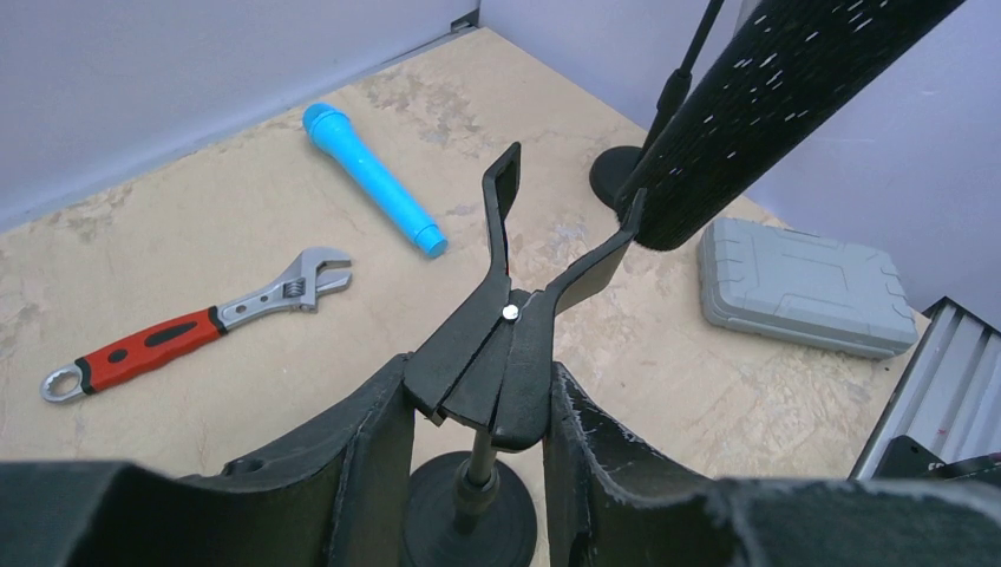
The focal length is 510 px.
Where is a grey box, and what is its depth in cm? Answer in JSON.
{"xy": [802, 291], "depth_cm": 48.8}
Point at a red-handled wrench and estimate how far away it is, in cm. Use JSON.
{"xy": [176, 337], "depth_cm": 42.4}
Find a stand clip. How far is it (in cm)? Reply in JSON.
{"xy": [505, 343], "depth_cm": 13.4}
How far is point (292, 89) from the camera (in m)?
0.638
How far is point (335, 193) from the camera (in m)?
0.551
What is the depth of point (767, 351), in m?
0.501
